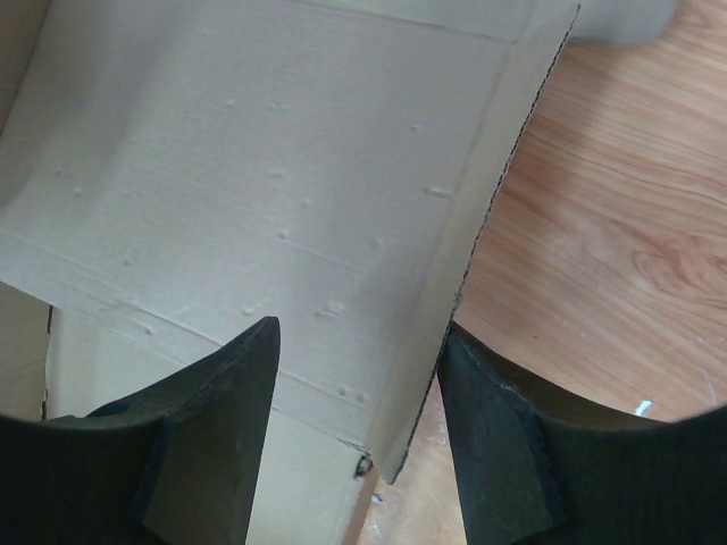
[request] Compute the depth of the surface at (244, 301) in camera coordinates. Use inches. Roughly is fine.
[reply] Somewhere near 8 in.
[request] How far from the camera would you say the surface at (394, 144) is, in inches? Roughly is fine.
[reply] Approximately 7 in.
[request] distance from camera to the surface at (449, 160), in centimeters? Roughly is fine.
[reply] Estimated at 18 cm.
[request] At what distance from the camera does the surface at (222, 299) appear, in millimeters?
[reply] Around 203 mm.
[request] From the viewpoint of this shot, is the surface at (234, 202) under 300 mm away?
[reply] yep
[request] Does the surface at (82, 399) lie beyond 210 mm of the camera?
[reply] yep
